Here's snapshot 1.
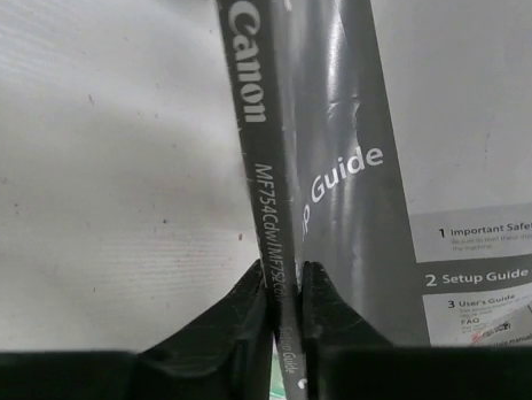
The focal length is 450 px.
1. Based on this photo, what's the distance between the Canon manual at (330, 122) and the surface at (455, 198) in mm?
62
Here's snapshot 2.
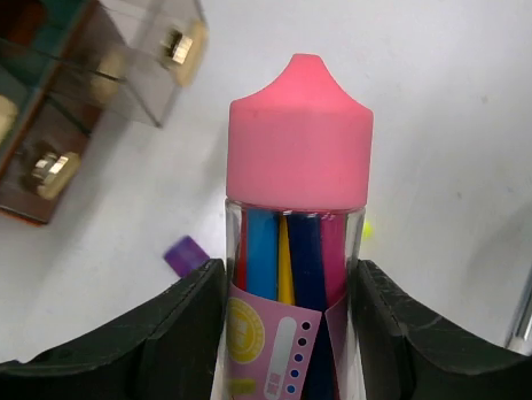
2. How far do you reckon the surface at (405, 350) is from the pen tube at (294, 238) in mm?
50
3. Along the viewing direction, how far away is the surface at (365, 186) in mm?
126
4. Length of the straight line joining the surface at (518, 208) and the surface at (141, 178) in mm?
306
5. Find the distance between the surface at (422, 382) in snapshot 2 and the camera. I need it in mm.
60
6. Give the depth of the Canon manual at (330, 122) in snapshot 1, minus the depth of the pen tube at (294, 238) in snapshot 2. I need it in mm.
41
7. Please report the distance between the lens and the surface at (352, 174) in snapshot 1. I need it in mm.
171
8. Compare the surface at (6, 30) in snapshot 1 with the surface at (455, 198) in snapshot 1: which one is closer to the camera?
surface at (455, 198) in snapshot 1
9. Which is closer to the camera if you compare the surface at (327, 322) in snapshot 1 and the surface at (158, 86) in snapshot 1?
surface at (327, 322) in snapshot 1
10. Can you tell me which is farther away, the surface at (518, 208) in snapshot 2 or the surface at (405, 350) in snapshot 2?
surface at (518, 208) in snapshot 2
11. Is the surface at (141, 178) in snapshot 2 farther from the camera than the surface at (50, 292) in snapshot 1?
yep
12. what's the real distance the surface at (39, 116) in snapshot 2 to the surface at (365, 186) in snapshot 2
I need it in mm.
264
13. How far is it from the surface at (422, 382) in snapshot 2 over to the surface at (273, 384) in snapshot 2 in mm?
69
